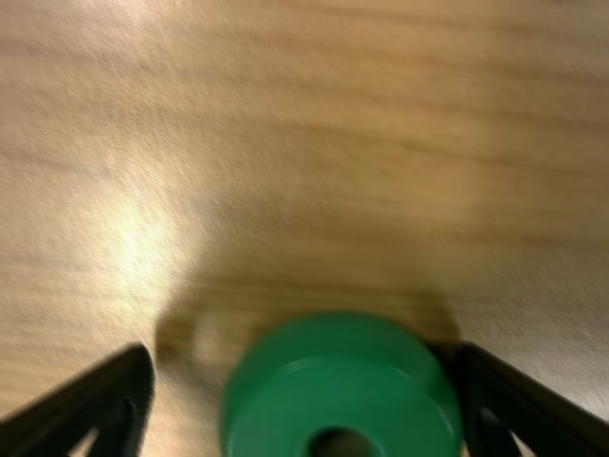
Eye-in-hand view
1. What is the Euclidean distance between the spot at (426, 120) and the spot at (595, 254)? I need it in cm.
5.3
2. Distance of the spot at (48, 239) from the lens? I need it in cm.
9.6
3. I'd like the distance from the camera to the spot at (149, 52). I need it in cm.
8.5
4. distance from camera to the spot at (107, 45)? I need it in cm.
8.5
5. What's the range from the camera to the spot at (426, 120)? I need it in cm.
8.4
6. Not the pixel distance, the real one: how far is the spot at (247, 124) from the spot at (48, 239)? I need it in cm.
6.1
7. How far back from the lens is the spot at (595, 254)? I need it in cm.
8.9
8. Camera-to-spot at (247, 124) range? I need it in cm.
8.7
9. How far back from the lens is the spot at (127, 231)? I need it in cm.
9.4
